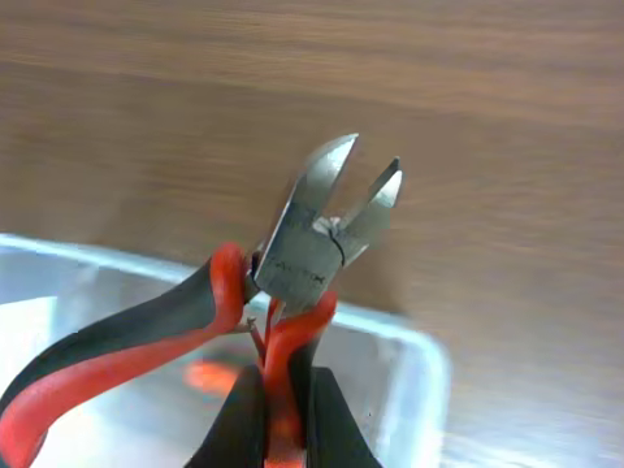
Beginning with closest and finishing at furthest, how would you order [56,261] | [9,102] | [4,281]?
1. [4,281]
2. [56,261]
3. [9,102]

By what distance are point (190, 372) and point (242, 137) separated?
194 mm

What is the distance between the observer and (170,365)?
1.171 ft

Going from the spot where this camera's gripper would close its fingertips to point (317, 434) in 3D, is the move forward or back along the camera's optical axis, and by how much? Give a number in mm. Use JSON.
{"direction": "back", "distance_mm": 27}

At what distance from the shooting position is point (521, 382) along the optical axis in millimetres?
321

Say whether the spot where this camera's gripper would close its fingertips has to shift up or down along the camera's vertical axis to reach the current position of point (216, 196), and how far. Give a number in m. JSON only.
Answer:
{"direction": "up", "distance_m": 0.066}

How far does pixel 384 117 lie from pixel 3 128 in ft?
1.14

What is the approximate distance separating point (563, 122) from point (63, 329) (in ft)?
1.44

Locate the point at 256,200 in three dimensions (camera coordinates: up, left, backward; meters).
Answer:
(0.027, 0.046, -0.344)

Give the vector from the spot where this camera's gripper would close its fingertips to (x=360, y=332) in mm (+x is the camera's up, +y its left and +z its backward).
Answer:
(-43, -45, -241)

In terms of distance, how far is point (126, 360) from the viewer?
96mm

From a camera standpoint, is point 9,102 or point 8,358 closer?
point 8,358

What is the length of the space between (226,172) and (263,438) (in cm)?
28.3

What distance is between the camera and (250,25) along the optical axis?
1.122 feet

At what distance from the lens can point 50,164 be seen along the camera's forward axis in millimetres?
368

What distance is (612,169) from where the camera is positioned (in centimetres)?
31.1

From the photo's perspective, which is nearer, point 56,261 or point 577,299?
point 577,299

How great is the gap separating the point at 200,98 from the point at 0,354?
0.838 ft

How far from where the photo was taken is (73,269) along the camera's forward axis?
14.44 inches

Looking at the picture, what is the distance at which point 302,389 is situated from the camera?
0.09 meters

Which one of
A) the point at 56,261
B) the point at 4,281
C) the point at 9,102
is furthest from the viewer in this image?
the point at 9,102

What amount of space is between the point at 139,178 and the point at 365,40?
0.22m

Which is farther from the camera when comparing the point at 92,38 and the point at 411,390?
the point at 92,38

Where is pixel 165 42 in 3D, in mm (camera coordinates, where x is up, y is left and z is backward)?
(165, 126, -352)

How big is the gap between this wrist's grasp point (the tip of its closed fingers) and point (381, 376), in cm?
25.9

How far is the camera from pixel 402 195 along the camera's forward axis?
0.33m

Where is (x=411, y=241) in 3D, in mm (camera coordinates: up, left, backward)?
(-5, -75, -329)
